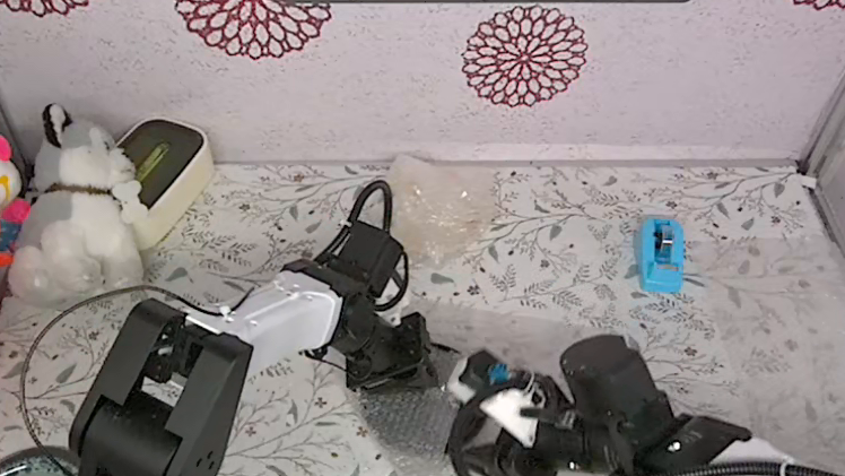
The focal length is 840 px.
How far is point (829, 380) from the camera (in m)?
1.014
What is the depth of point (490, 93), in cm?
120.3
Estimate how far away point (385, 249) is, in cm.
87.1
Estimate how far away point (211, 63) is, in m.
1.146
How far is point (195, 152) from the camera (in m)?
1.165
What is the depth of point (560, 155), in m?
1.287
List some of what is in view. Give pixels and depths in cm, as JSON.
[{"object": "grey white husky plush", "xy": [80, 241], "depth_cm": 100.3}, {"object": "blue tape dispenser", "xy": [663, 244], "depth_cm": 110.4}]
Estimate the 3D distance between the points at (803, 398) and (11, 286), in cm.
95.9
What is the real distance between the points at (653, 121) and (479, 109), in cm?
25.9
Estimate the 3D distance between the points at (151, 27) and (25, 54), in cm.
18.2
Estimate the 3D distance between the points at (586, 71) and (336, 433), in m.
0.604
